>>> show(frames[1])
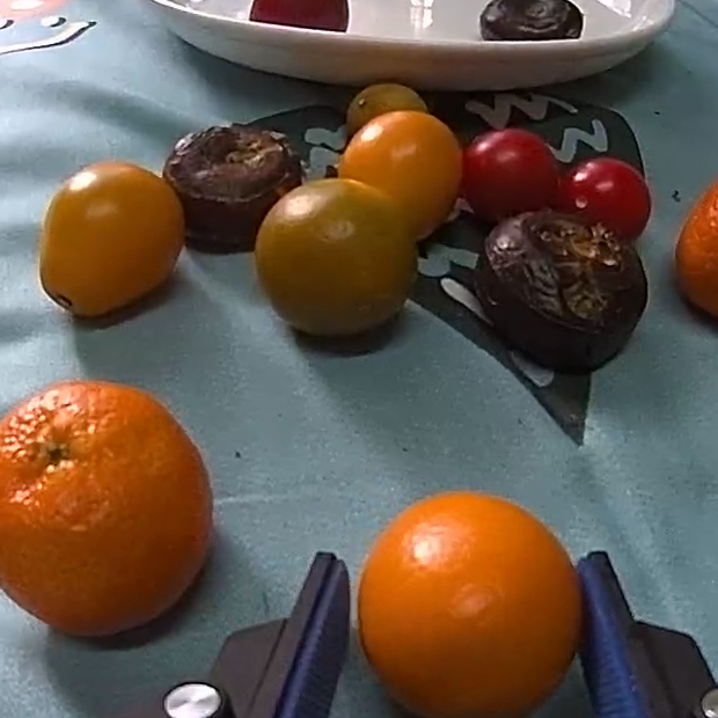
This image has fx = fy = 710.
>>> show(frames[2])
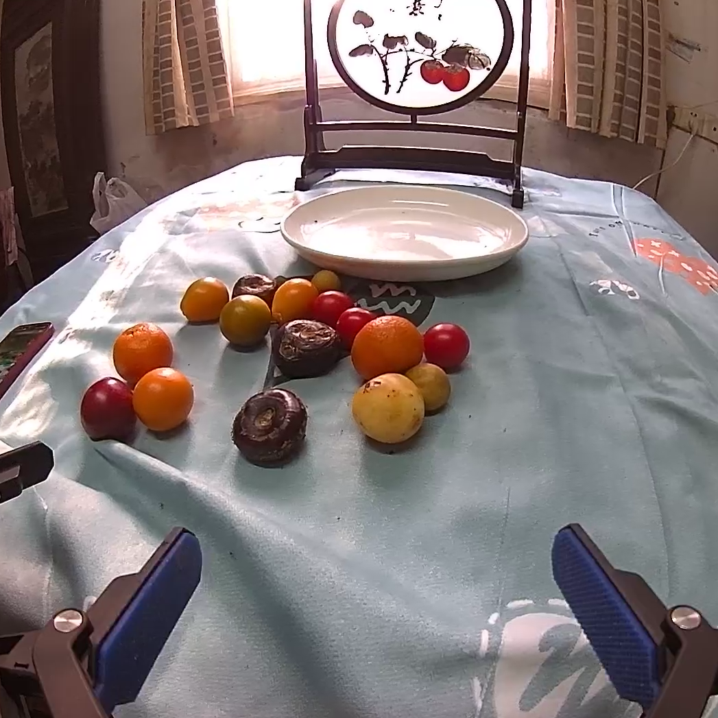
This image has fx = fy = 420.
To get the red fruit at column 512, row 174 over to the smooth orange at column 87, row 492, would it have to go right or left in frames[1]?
left
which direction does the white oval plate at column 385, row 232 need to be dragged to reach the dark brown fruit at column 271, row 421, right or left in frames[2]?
left
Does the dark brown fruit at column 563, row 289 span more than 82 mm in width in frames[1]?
no
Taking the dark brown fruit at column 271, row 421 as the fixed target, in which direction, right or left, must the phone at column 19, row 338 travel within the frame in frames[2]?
right
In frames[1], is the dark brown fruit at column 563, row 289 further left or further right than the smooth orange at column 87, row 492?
right
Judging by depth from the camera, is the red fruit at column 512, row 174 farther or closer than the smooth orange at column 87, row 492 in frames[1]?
farther
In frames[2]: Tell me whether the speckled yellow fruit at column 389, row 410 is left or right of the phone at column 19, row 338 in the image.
right
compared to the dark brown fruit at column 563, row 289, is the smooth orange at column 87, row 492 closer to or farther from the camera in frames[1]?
closer
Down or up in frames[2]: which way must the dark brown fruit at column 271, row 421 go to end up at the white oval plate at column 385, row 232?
up
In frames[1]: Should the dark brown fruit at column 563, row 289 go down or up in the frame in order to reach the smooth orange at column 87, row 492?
down
